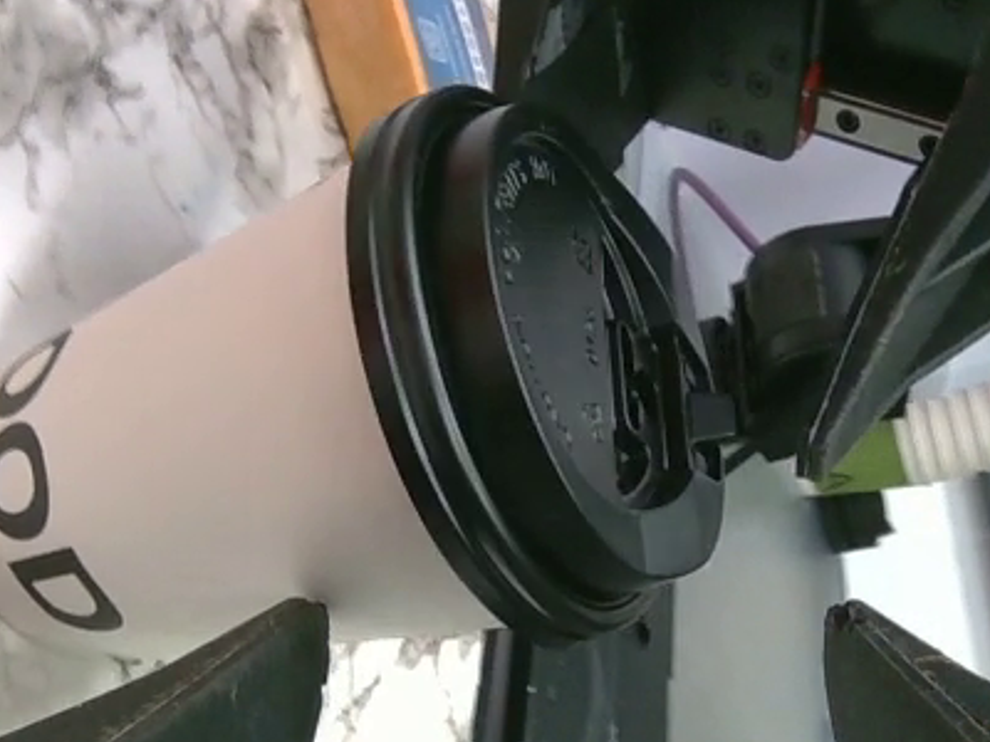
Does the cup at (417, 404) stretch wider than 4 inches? no
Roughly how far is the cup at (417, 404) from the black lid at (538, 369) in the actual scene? 1.7 centimeters
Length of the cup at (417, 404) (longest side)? 12.8 centimeters
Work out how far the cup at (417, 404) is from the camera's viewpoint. 12.0 centimeters
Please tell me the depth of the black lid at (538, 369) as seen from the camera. 12.8 centimeters
